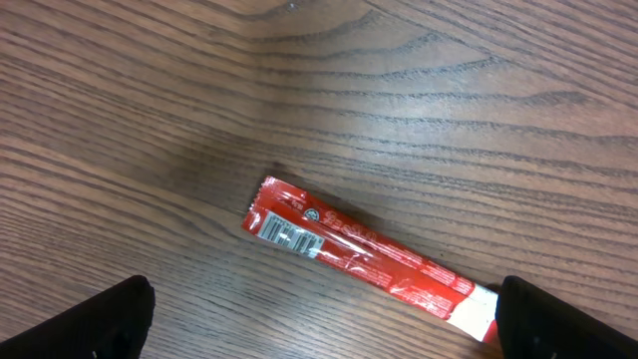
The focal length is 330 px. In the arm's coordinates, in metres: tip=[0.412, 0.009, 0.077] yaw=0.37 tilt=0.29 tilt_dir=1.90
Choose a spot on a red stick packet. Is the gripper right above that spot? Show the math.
Red stick packet: pixel (275, 220)
Spot straight below the gripper: (316, 222)
Offset right in the image ≈ -0.021 m
Offset up in the image ≈ 0.001 m
Image right, in the arm's axes = (cos(yaw), sin(yaw)) = (cos(0.37), sin(0.37)) = (0.932, 0.362)
Image up, in the arm's axes = (-sin(yaw), cos(yaw)) = (-0.362, 0.932)
Move = offset right × image right + offset up × image up = -0.021 × (0.932, 0.362) + 0.001 × (-0.362, 0.932) = (-0.020, -0.007) m
Target = tip + move = (0.412, 0.009) + (-0.020, -0.007) = (0.392, 0.002) m
Distance to move = √((-0.020)² + (-0.007)²) = 0.021 m
Lined up (within 0.02 m)? 0.021 ≥ 0.02, so no
